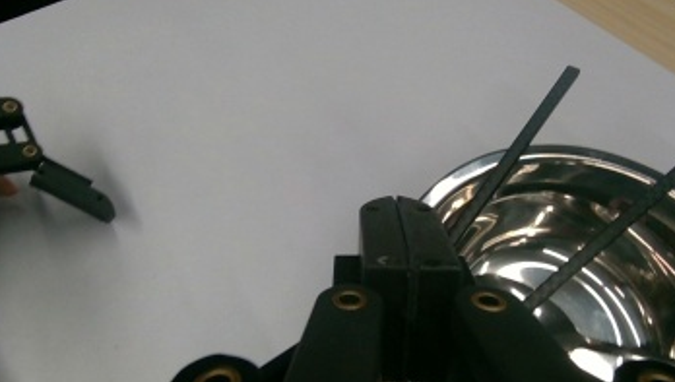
### Estimate the true distance between the surface at x=435, y=113 and the surface at x=235, y=4.
[A] 319 millimetres
[B] 182 millimetres
[B]

### Could you check if the surface at x=45, y=212 is closer to the camera than 580 millimetres?
[A] Yes
[B] No
[A]

### So how far away from us is the surface at x=235, y=4 in this picture?
[A] 327 millimetres
[B] 89 millimetres
[C] 629 millimetres
[D] 170 millimetres
[A]

